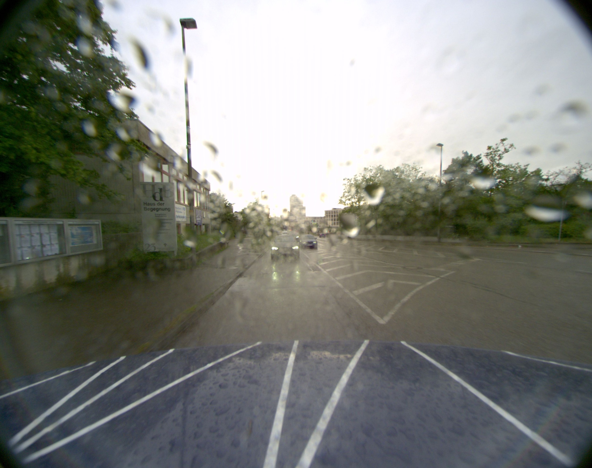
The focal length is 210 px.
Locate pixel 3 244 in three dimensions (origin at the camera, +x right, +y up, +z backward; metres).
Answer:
(-6.39, -0.18, -4.52)

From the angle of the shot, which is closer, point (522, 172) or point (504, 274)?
point (504, 274)

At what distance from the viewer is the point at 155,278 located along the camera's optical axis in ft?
25.0

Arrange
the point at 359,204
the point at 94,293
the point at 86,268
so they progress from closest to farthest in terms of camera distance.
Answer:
the point at 94,293 < the point at 86,268 < the point at 359,204

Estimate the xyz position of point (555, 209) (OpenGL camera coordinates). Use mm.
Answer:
(24730, 2574, -19881)

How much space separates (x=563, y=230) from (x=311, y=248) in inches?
792

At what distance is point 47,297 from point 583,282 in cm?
1439

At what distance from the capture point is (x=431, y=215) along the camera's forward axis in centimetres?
2390

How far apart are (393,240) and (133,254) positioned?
2897 centimetres

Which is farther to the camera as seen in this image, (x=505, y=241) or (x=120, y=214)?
(x=505, y=241)

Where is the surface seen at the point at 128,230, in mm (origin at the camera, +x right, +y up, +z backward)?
(-7851, 260, -9654)

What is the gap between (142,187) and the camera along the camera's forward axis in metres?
8.77

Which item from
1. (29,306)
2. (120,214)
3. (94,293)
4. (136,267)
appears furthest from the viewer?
(120,214)

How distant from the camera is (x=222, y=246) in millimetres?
17870

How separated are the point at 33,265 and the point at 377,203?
37.8 meters

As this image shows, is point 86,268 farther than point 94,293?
Yes

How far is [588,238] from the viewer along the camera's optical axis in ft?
50.2

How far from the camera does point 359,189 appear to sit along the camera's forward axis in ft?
145

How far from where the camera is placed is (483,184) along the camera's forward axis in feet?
79.4

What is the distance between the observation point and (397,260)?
11257 millimetres

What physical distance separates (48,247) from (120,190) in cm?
519

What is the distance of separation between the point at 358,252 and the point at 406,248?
17.4ft

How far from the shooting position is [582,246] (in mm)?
14380
